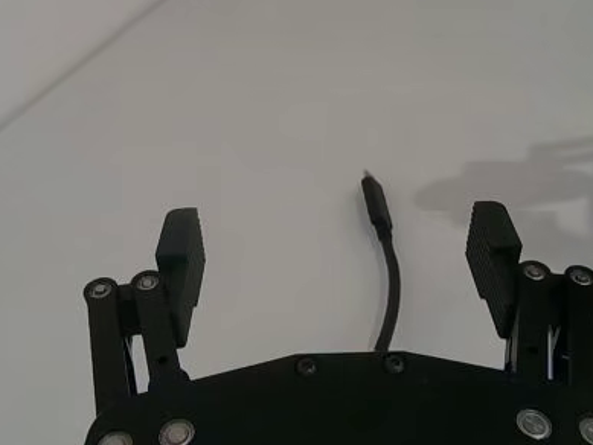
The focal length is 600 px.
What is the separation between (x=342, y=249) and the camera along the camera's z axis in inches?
10.96

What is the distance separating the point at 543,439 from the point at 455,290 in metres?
0.147

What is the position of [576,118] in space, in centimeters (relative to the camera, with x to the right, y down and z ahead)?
(13.2, -4.9, 27.4)

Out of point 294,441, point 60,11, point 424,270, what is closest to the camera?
point 294,441

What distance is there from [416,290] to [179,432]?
0.523 ft

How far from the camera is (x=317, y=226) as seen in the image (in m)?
0.291

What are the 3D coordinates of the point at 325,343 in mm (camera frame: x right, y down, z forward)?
(12, 50, 252)

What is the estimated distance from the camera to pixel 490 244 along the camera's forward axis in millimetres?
155

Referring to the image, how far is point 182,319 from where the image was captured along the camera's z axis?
150mm

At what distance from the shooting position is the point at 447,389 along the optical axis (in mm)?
116

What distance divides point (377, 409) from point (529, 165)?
7.45 inches

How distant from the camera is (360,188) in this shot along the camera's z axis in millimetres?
296

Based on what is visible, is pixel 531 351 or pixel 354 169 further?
pixel 354 169

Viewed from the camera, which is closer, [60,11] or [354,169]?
[354,169]

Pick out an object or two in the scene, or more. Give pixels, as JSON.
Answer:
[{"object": "plug", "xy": [372, 198]}]

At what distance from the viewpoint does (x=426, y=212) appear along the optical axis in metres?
0.274

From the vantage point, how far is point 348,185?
30.0 cm

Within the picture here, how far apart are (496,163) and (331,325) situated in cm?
10.7
